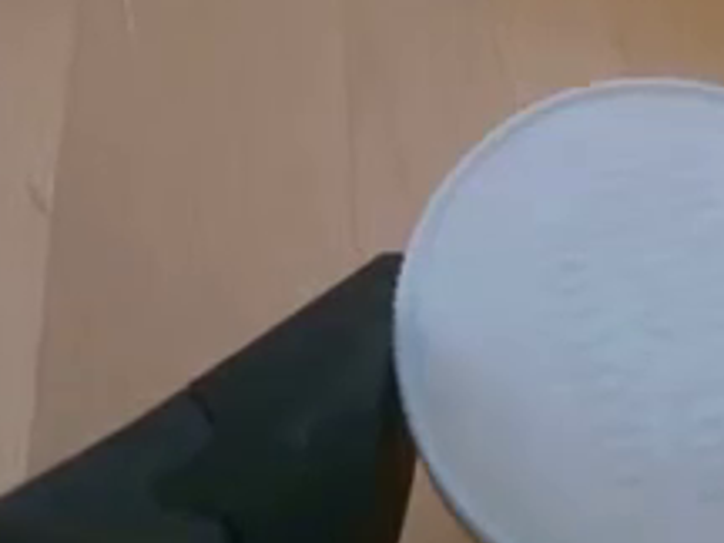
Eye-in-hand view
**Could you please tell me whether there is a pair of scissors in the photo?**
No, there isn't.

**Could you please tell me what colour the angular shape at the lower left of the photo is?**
The angular shape at the lower left is black.

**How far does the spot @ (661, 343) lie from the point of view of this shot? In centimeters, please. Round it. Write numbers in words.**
eight centimetres

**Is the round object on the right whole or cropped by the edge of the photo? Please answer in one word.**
Cropped

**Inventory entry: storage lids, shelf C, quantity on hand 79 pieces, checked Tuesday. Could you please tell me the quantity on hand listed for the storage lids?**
79 pieces

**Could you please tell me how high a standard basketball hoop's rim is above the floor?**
A standard basketball rim is 10 feet, or about 3.05 metres, above the floor.

